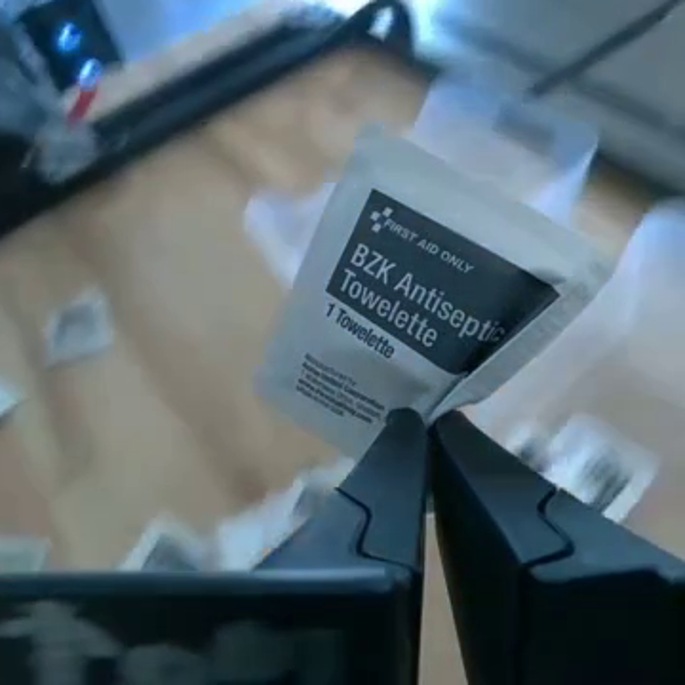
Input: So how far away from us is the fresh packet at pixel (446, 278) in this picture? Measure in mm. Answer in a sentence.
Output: Seen from the camera, the fresh packet at pixel (446, 278) lies at a depth of 105 millimetres.
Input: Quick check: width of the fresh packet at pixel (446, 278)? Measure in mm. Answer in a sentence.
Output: To fit around the fresh packet at pixel (446, 278), the fingers should spread 42 millimetres.
